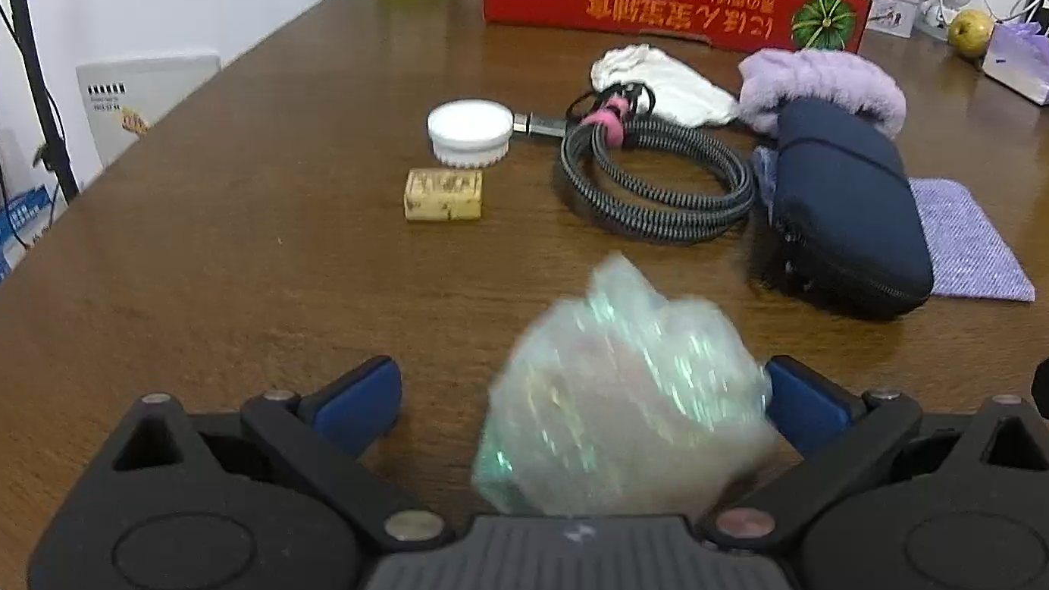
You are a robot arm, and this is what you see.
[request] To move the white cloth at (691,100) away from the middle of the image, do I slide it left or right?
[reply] Right.
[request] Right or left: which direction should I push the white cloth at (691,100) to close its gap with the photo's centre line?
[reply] Left.
